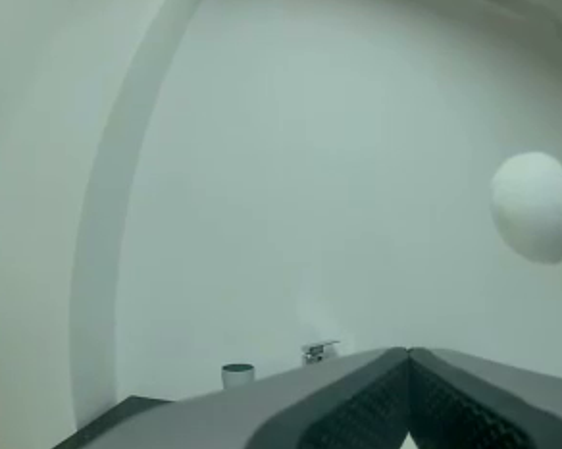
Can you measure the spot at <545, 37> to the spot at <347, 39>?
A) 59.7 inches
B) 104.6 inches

A) 59.7 inches

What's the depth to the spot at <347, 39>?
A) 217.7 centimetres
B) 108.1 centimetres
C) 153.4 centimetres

B) 108.1 centimetres

